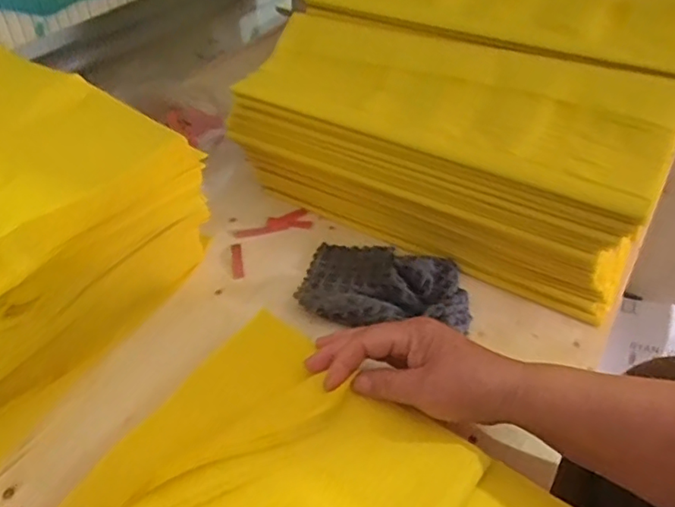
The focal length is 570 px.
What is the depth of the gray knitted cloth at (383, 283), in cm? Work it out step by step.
Edge pixels: (295, 291), (469, 304)
Physical span ≈ 15.6 cm
Span in pixels = √((469 - 295)² + (304 - 291)²) = 174 px
Depth = focal length · physical span / span in pixels = 570 · 15.6 / 174 = 51.1 cm
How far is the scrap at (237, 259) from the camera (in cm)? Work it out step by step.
Edge pixels: (235, 244), (238, 279)
Physical span ≈ 3.4 cm
Span in pixels = √((238 - 235)² + (279 - 244)²) = 35 px
Depth = focal length · physical span / span in pixels = 570 · 3.4 / 35 = 55.4 cm
